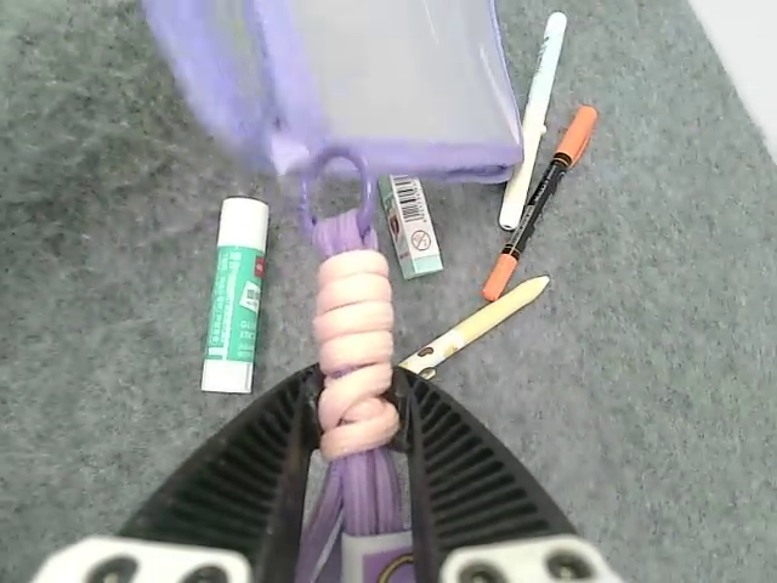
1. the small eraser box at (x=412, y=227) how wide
Probably around 0.8 inches.
